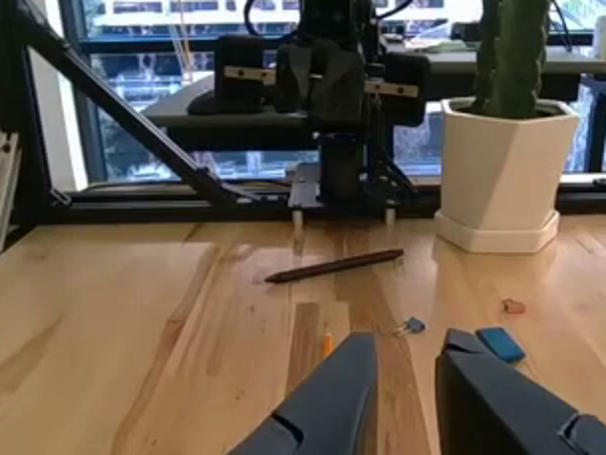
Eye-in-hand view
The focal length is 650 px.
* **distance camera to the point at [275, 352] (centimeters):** 48.3
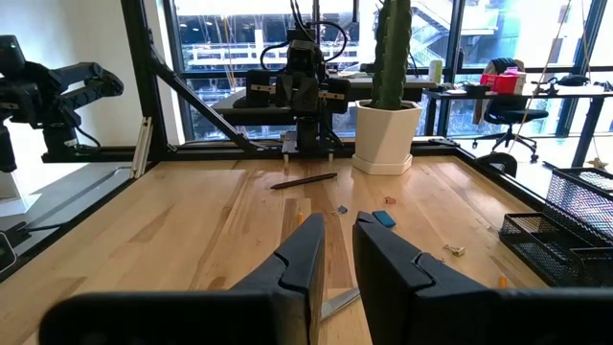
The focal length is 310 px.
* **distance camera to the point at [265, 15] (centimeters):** 312.5
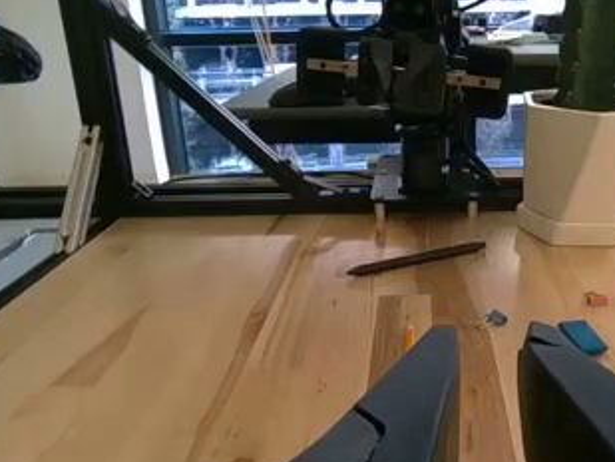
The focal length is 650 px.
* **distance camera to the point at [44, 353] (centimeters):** 51.5
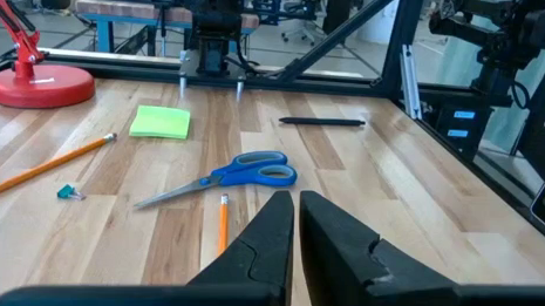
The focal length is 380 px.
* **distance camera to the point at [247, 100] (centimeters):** 68.7
